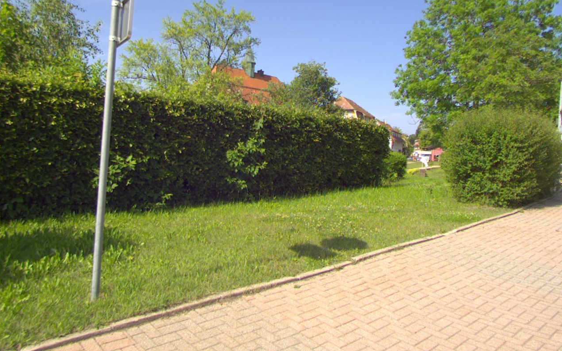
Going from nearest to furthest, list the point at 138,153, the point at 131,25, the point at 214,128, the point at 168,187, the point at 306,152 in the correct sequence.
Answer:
the point at 131,25
the point at 138,153
the point at 168,187
the point at 214,128
the point at 306,152

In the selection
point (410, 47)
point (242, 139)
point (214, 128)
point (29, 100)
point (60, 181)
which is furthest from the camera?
point (410, 47)

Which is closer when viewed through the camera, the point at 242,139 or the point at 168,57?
the point at 242,139

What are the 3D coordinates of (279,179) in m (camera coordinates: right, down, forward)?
(-0.06, 0.10, 11.15)

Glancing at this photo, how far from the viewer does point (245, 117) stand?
9.83m

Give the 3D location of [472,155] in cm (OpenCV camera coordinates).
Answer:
(424, -46, 1044)

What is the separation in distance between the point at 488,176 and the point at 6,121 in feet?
31.9

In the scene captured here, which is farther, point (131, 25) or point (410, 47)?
point (410, 47)

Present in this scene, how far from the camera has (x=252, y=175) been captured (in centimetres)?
1047

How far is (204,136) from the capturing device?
8939 mm

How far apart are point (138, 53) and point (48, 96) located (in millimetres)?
32438

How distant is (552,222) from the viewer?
8.96 meters

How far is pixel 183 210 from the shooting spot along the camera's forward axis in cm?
765

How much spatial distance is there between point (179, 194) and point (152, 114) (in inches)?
68.3

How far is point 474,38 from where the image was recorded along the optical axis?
51.0ft

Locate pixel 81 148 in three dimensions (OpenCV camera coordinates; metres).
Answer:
(-3.29, -0.42, 6.91)

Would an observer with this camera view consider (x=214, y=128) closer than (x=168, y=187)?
No

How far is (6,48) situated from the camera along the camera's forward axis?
8.58 meters

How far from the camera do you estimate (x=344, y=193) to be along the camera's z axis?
11.3 meters

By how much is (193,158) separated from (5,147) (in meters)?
3.47

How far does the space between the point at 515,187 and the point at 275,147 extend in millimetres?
5269

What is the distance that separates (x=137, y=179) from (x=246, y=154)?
251cm

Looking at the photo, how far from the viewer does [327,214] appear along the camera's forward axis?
25.0 ft
